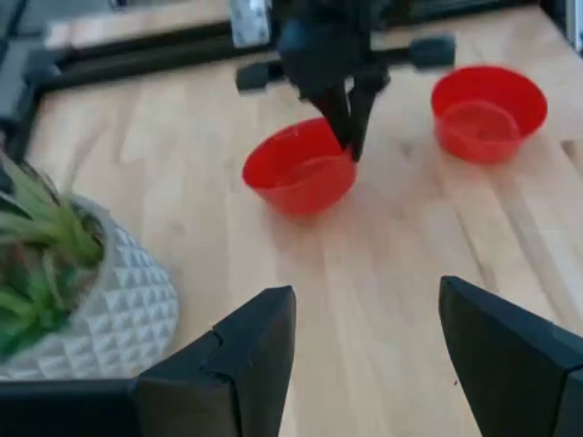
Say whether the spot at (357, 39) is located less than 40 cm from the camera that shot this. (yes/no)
Yes.
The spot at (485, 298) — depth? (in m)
Around 0.085 m.
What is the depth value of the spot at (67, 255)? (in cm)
Around 26.5 cm.
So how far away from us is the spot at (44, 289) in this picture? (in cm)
Around 25.5 cm.
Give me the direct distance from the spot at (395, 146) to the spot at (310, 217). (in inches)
Around 5.2 in.
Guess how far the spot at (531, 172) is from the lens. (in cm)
Around 39.4 cm.
